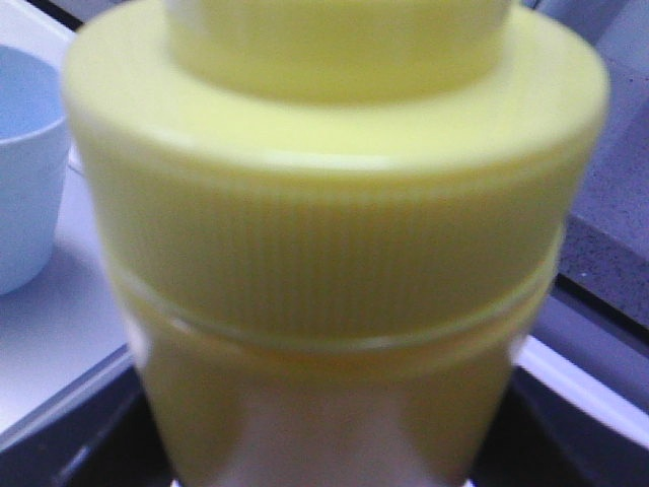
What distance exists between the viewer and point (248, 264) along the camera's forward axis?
0.126ft

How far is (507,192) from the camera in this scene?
5.4 cm

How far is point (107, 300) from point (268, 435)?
0.20 metres

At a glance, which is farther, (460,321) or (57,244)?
(57,244)

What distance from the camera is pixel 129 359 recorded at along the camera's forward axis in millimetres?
206

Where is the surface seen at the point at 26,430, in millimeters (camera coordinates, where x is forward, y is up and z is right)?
(173, -68, -102)

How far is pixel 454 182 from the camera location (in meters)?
0.04

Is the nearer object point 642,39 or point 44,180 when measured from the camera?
point 44,180

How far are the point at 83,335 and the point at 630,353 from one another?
33.2 cm

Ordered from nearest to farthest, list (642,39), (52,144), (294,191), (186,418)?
(294,191) → (186,418) → (52,144) → (642,39)

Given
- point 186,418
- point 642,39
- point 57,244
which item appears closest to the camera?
point 186,418

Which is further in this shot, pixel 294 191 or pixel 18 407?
pixel 18 407

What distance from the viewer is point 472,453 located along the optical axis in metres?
0.07

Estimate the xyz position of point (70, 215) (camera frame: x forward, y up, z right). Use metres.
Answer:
(0.254, 0.008, -0.127)

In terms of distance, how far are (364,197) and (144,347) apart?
0.03 meters

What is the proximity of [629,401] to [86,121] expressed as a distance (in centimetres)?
39.8

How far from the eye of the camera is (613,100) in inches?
22.31

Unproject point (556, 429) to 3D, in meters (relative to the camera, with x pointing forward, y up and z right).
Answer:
(0.057, -0.022, 0.027)

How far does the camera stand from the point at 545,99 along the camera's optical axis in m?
0.09

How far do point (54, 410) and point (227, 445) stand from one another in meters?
0.15

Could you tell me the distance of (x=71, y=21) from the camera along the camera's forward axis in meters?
0.48

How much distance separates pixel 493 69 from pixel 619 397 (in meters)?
0.35

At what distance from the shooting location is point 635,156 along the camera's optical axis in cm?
43.6
